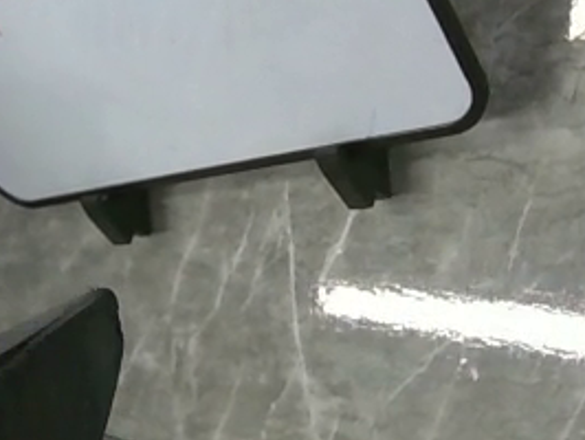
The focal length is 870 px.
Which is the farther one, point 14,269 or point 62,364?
point 14,269

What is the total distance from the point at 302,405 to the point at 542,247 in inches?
5.71

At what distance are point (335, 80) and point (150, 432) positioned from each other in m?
0.243

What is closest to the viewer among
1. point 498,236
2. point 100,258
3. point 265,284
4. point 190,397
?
point 498,236

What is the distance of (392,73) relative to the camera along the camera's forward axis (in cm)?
31.2

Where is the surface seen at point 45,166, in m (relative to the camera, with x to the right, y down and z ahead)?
(-0.123, -0.027, 0.451)

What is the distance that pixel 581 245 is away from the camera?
1.050ft

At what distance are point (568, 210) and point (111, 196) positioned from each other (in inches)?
9.11

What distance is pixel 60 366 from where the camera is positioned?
0.128 m

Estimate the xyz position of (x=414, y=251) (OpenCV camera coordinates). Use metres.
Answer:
(0.052, 0.014, 0.366)

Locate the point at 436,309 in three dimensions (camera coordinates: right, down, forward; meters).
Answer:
(0.061, 0.038, 0.362)

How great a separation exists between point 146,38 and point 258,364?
0.542ft

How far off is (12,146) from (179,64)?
136 millimetres

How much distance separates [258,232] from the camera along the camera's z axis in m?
0.418

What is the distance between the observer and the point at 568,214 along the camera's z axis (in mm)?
323

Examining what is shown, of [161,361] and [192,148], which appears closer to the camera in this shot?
[192,148]

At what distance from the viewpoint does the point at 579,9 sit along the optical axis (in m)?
0.313

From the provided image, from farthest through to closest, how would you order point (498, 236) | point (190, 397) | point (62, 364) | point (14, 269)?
point (14, 269) → point (190, 397) → point (498, 236) → point (62, 364)

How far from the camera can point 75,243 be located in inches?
19.75

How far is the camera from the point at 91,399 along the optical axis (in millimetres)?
141

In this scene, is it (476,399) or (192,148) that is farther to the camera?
(192,148)

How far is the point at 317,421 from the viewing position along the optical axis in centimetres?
40.6

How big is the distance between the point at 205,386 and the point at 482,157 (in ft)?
0.638
